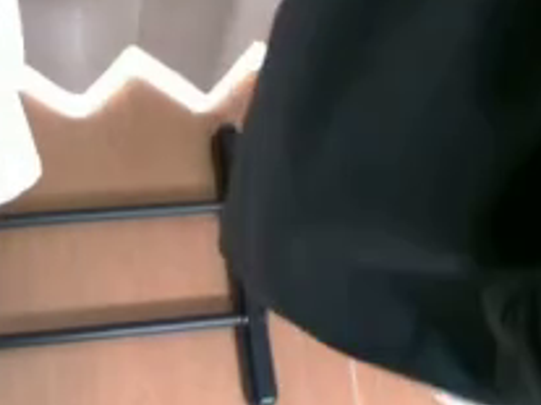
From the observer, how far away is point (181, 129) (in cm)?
126.7

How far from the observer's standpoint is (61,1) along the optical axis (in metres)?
0.940

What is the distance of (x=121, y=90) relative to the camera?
4.158 ft

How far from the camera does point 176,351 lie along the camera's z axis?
114.5 cm

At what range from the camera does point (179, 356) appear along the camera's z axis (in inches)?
44.99

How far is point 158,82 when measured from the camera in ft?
4.119

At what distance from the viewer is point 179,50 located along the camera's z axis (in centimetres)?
116.5

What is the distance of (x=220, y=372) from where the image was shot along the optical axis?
1.149 metres

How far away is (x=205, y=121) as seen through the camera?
1282 millimetres
